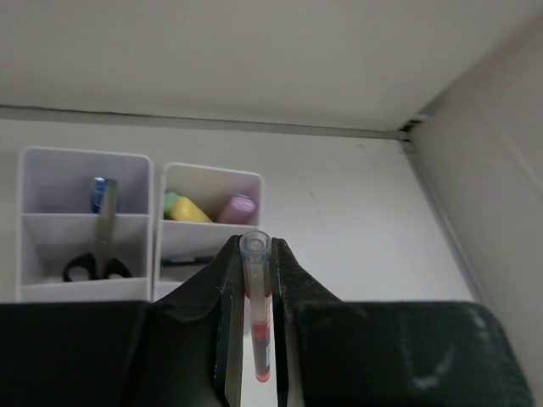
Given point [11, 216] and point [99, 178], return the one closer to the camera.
point [99, 178]
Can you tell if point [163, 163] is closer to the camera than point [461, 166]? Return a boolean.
true
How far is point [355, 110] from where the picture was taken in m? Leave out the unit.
0.608
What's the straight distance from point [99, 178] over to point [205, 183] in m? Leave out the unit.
0.095
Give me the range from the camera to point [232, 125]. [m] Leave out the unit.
0.528
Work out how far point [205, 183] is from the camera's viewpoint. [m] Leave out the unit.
0.325
